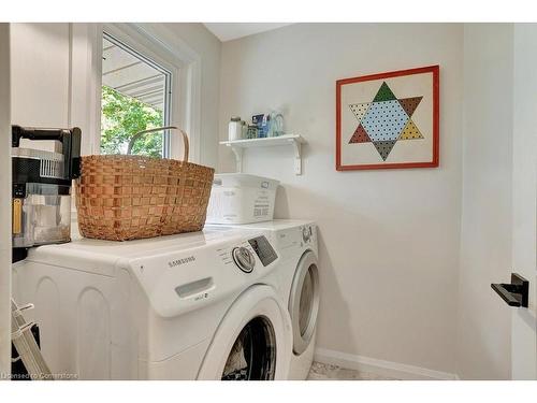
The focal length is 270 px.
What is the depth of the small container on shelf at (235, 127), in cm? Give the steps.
Edges: (235, 116), (234, 140)
True size ≈ 16.8 cm
Size in the image = √((235 − 234)² + (140 − 116)²) = 24 px
Distance = focal length × true size / size in the image = 270 × 16.8 / 24 = 189.0 cm
